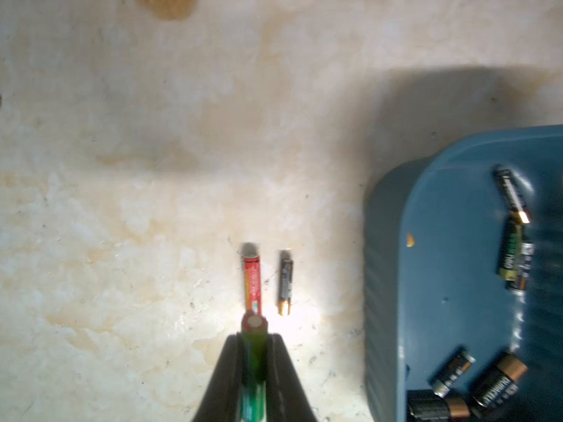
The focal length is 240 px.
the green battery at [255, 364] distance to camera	3.2 inches
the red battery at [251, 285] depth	7.2 inches
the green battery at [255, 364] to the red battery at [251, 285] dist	4.0 inches
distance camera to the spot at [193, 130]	6.9 inches
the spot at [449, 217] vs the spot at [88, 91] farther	the spot at [449, 217]
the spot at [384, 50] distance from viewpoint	7.4 inches
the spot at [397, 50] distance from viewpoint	7.4 inches
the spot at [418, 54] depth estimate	7.5 inches
